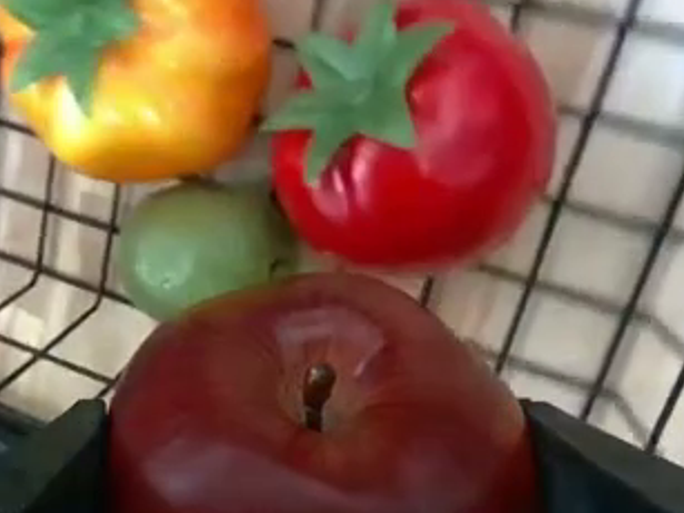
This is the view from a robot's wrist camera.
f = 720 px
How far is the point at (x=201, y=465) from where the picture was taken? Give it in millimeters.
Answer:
Approximately 83 mm
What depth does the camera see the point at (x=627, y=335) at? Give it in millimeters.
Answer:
Approximately 225 mm
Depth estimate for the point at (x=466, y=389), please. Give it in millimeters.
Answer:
Approximately 98 mm
